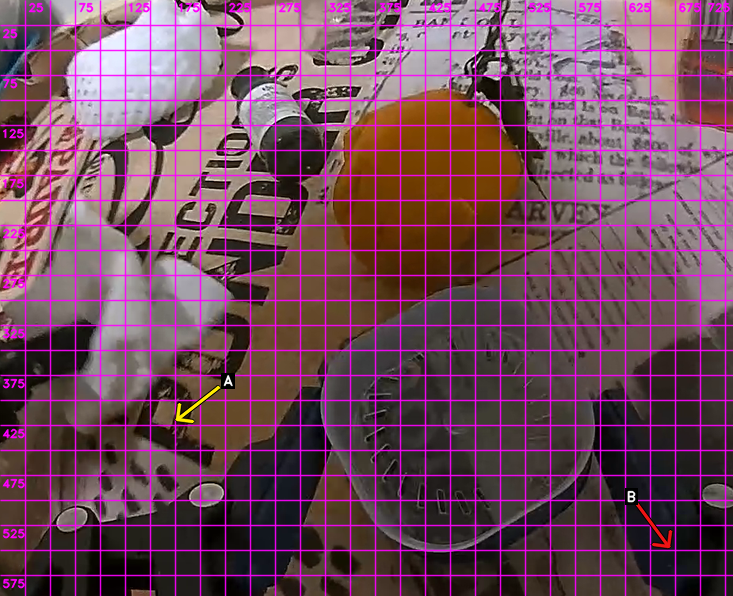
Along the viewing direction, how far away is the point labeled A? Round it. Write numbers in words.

Seventeen centimetres.

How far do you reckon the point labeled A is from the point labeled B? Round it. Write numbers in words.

Sixteen centimetres.

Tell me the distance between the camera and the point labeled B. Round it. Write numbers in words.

Six centimetres.

